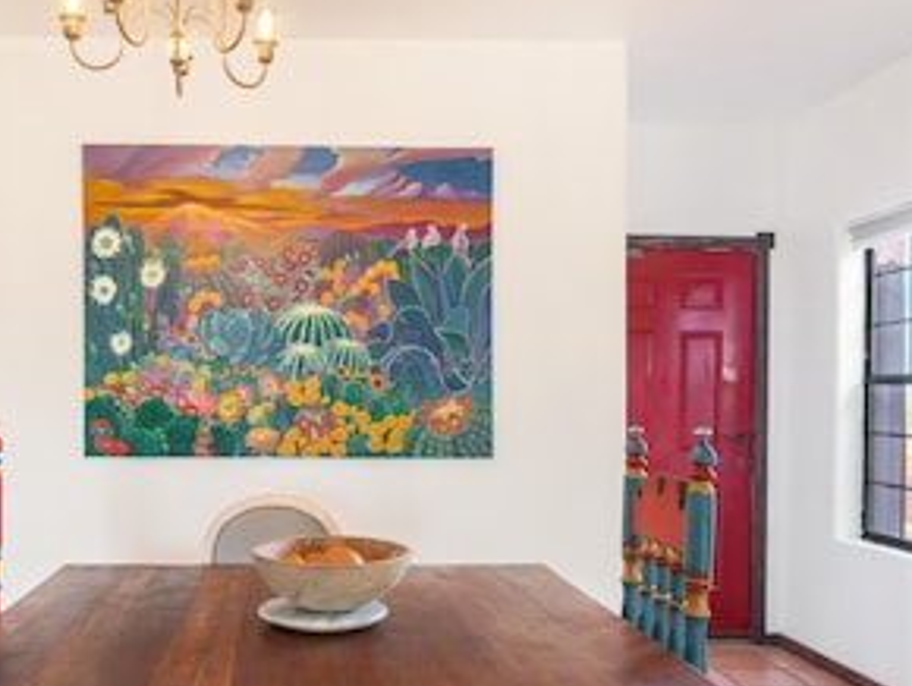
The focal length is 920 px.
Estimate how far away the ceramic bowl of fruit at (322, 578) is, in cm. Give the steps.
Edges: (256, 571), (410, 562)
Physical span ≈ 28.9 cm
Span in the image = √((410 - 256)² + (571 - 562)²) = 154 px
Distance = focal length · physical span / span in the image = 920 · 28.9 / 154 = 172.6 cm
